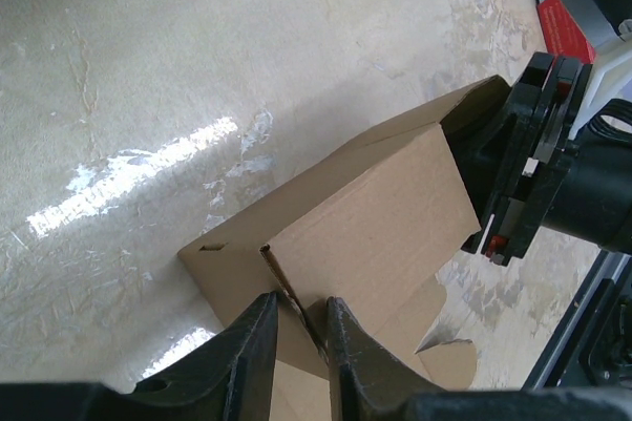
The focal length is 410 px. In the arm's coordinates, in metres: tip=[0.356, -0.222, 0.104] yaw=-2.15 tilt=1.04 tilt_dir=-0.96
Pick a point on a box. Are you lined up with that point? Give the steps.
Box: at (362, 229)
Going straight down, the gripper lands at: (301, 302)
Offset right in the picture: about 0.025 m
Offset up in the picture: about 0.027 m
Picture right, in the arm's axes = (cos(yaw), sin(yaw)) = (cos(-2.15), sin(-2.15)) = (-0.547, -0.837)
Picture up, in the arm's axes = (-sin(yaw), cos(yaw)) = (0.837, -0.547)
Move = offset right * picture right + offset up * picture up = 0.025 * (-0.547, -0.837) + 0.027 * (0.837, -0.547) = (0.009, -0.036) m
Target = tip + move = (0.356, -0.222) + (0.009, -0.036) = (0.365, -0.258) m
Distance to move = sqrt(0.009^2 + (-0.036)^2) = 0.037 m
Lined up (within 0.02 m)? 0.037 >= 0.02, so no
